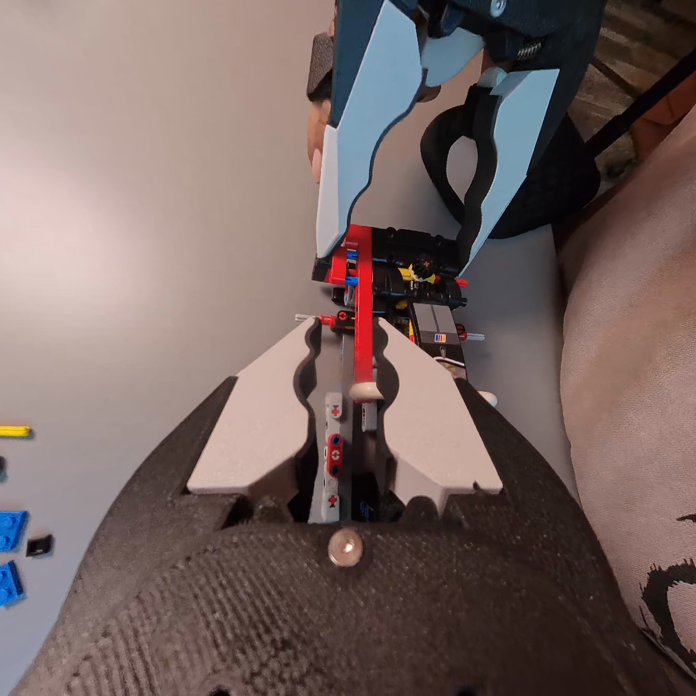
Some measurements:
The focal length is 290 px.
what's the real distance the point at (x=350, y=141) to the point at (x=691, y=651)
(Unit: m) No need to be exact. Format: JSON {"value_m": 0.31}
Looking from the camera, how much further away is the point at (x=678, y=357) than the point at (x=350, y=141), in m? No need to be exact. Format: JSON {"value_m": 0.04}
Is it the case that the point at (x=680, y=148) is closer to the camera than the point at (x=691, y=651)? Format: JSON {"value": false}
